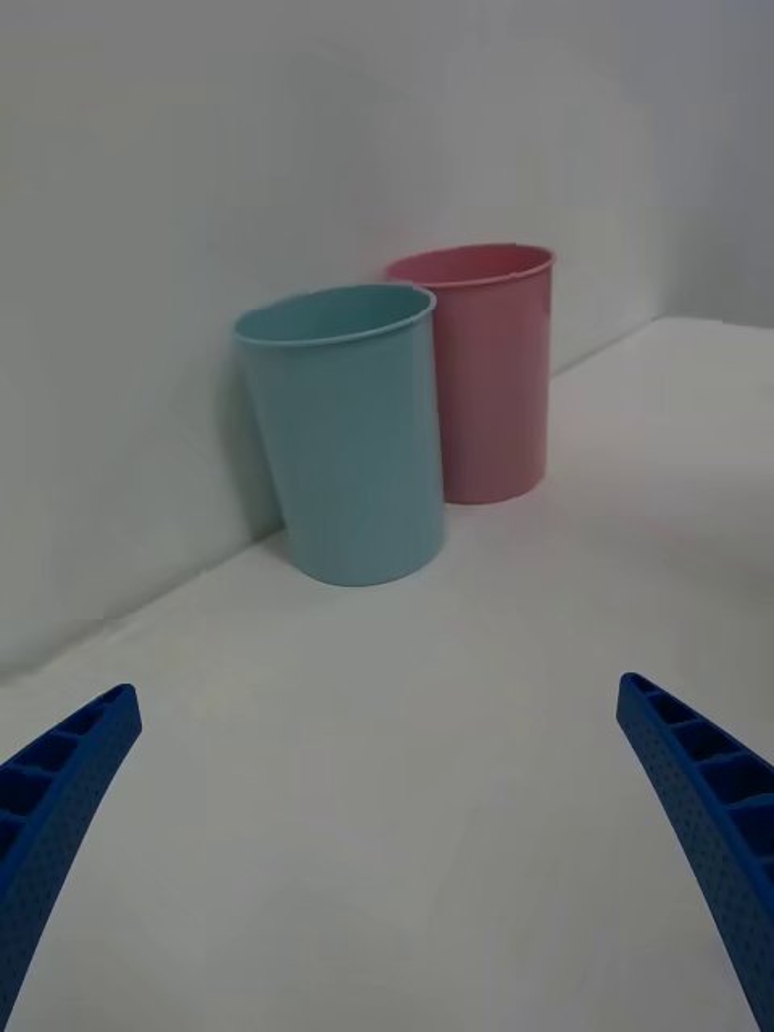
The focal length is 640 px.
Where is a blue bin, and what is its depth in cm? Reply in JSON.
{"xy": [352, 445], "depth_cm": 48.8}
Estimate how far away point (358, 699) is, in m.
0.452
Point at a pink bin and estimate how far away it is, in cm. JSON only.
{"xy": [491, 379], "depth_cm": 58.1}
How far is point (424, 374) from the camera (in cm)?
49.0
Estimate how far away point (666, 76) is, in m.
0.828
